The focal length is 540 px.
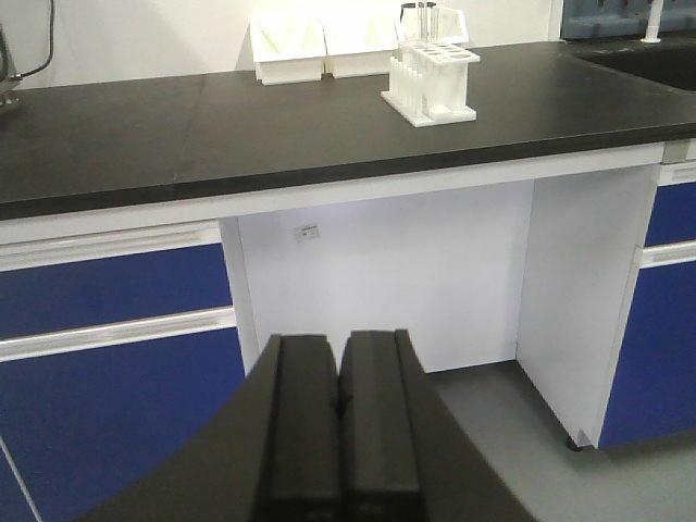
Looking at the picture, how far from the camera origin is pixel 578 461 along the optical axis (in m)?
1.12

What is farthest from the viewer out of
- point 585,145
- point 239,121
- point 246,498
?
point 239,121

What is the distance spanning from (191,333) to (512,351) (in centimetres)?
92.5

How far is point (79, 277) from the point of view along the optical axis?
2.413 ft

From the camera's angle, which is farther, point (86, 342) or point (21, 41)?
point (21, 41)

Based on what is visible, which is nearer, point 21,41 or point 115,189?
point 115,189

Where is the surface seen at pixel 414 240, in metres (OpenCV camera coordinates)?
(0.186, 0.013, 1.203)

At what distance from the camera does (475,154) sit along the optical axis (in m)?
0.72

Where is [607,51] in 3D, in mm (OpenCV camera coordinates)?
(632, -423, 1226)

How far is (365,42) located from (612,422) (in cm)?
101.7

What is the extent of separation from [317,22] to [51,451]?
970mm

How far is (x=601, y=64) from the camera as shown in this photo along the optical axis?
123.0 centimetres

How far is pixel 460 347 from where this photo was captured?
1.36 m

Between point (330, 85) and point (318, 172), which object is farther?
point (330, 85)

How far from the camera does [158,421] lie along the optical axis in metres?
0.86

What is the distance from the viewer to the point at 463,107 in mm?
847

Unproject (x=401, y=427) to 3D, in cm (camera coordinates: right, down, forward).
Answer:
(1.1, 3.0, 8.3)

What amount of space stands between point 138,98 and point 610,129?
0.89 meters

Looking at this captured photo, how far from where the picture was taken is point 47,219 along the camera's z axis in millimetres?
677

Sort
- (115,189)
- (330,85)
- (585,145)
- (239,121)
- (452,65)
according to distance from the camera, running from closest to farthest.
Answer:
1. (115,189)
2. (585,145)
3. (452,65)
4. (239,121)
5. (330,85)

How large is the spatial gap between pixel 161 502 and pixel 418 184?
694mm

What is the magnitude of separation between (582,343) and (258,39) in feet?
3.02

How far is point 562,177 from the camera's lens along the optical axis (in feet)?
3.47
